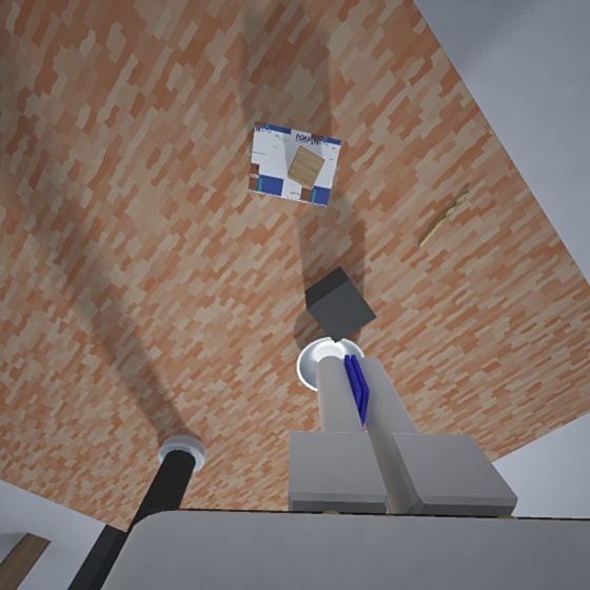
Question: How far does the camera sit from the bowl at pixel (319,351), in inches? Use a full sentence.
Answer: The camera sees the bowl at pixel (319,351) at a depth of 14.8 in.

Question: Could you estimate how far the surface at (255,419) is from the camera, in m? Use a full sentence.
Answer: Measured from the camera, the surface at (255,419) is 0.438 m away.

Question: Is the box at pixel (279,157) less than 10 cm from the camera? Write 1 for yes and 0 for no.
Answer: 0

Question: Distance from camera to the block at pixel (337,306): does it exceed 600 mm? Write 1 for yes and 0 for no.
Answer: 0

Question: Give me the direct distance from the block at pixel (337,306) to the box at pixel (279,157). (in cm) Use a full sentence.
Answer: Measured in 3D, the distance from the block at pixel (337,306) to the box at pixel (279,157) is 17.2 cm.

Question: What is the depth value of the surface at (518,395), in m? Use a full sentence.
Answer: The z-distance from the camera to the surface at (518,395) is 0.414 m.

